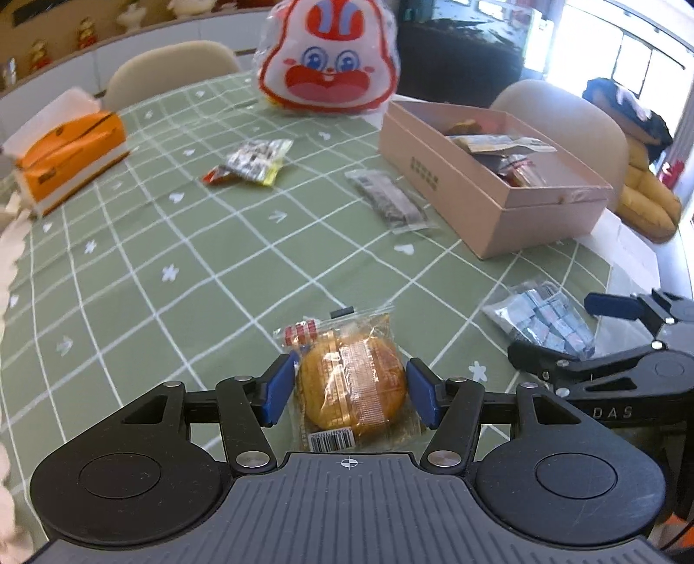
[request] For my depth test, please say which of the wrapped golden bun at (351, 384) and point (568, 81) is the farther object.
[reply] Checking the wrapped golden bun at (351, 384) against point (568, 81), the farther from the camera turns out to be point (568, 81).
[request] the camera and point (321, 139) less than 0.6 m apart?
[reply] yes
[request] closer one? point (332, 371) / point (486, 302)
[reply] Of point (332, 371) and point (486, 302), nearest the camera position is point (332, 371).
[request] If I'm looking through this camera, how far away is point (478, 404), in m?
[reply] Seen from the camera, point (478, 404) lies at a depth of 0.083 m.
[request] If I drew a straight line from the wrapped golden bun at (351, 384) to point (568, 81), how long would it be, in m?
[reply] The estimated distance from point (568, 81) to the wrapped golden bun at (351, 384) is 3.376 m.
[request] Of point (521, 275) and point (201, 111), which is a longer way from the camera?
[reply] Between point (521, 275) and point (201, 111), the more distant from the lens is point (201, 111).
[request] How far are point (486, 302) and point (521, 275) from each other, in m?
[reply] From point (486, 302) to point (521, 275) it is 0.052 m.
[request] Give the 3D distance separating point (321, 139) and point (478, 404). Use m.
[reply] The straight-line distance between point (321, 139) and point (478, 404) is 0.371 m.
